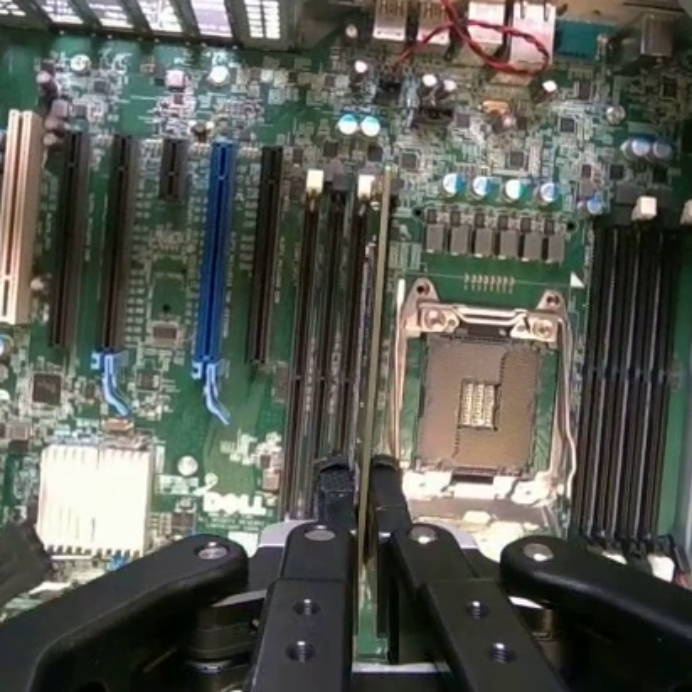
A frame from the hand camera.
Input: Say how far the motherboard at (170, 288) is from the empty CPU socket at (473, 389). [cm] Tell me briefly.
Output: Just about 13.5 centimeters.
Input: Please check if the empty CPU socket's width goes beyond 3 centimeters.
Output: Yep
Input: Give the depth of the motherboard relative to the camera. [cm] Answer in a sentence.
Output: The camera is 27.9 centimeters from the motherboard.
